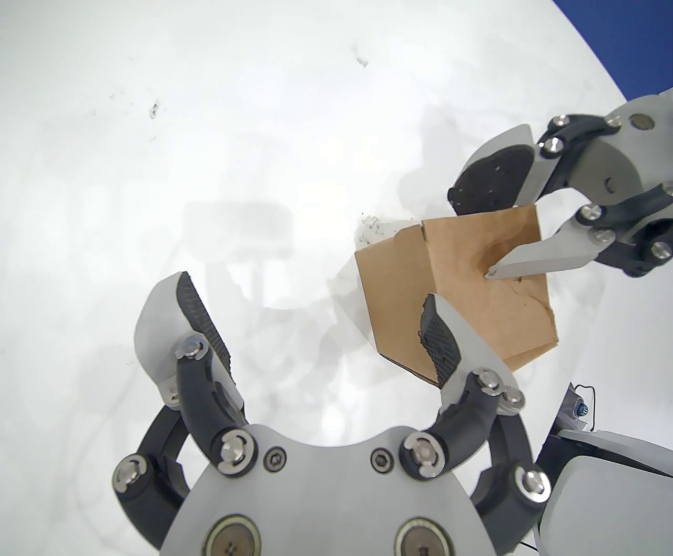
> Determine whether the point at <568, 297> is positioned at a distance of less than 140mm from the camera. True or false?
false
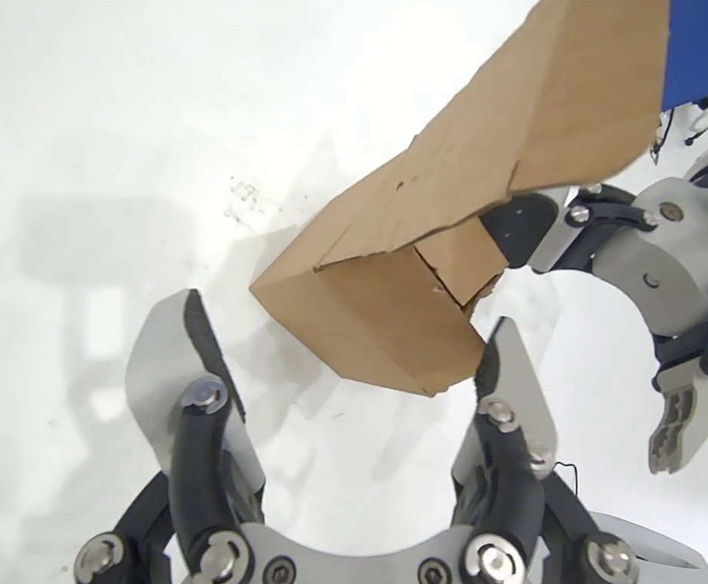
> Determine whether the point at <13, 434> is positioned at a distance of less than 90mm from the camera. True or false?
false
